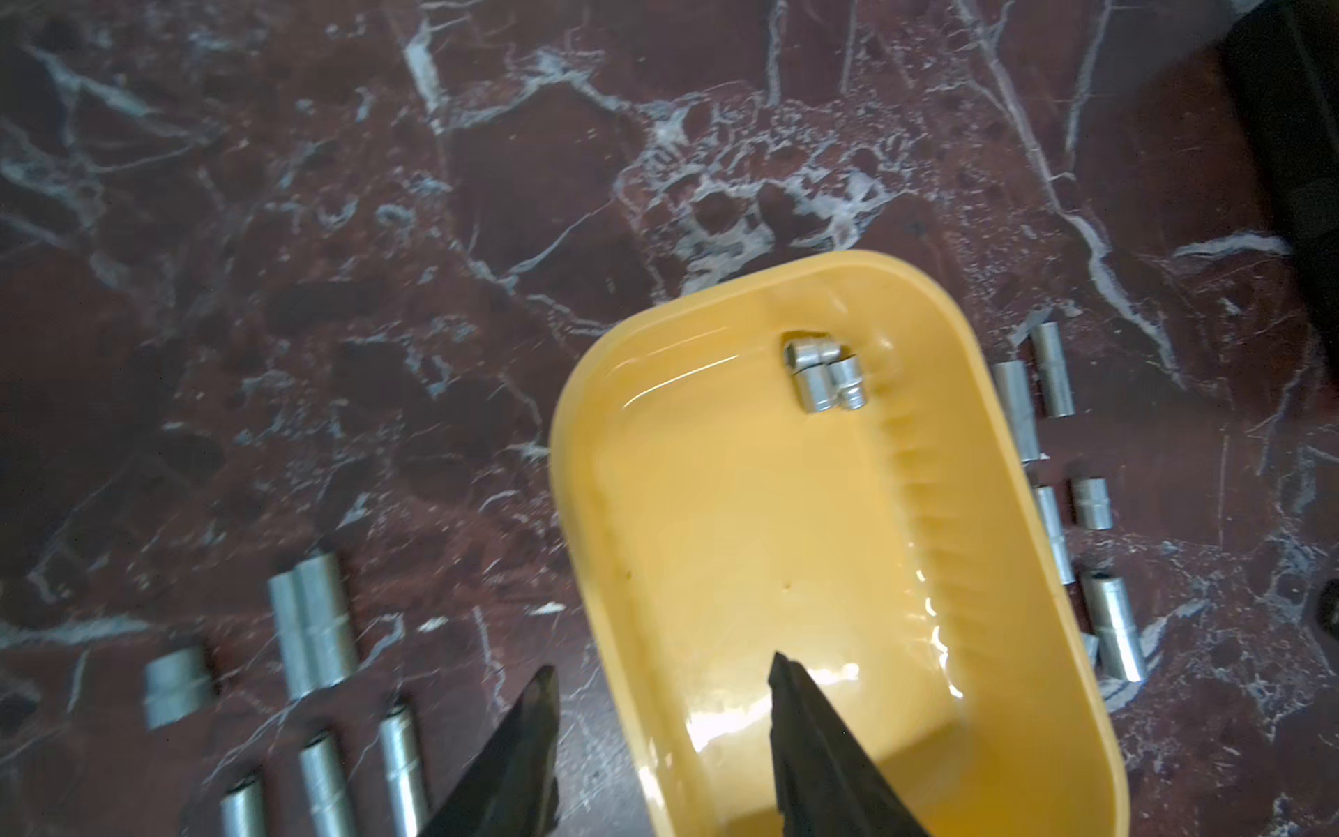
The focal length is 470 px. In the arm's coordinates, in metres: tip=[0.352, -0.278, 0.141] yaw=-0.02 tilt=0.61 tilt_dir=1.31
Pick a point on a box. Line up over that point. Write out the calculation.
Box: at (782, 559)
Going straight down, the gripper lands at: (626, 568)
Error right in the picture: about 0.075 m
Error up in the picture: about 0.001 m
Picture right, in the arm's axes = (cos(yaw), sin(yaw)) = (cos(-0.02), sin(-0.02)) = (1.000, -0.020)
Picture up, in the arm's axes = (-sin(yaw), cos(yaw)) = (0.020, 1.000)
Move = error right * picture right + error up * picture up = 0.075 * (1.000, -0.020) + 0.001 * (0.020, 1.000) = (0.075, -0.001) m
Target = tip + move = (0.352, -0.278) + (0.075, -0.001) = (0.427, -0.279) m
Length of the move = sqrt(0.075^2 + (-0.001)^2) = 0.075 m
Lined up before moving (within 0.02 m)? 0.075 >= 0.02, so no
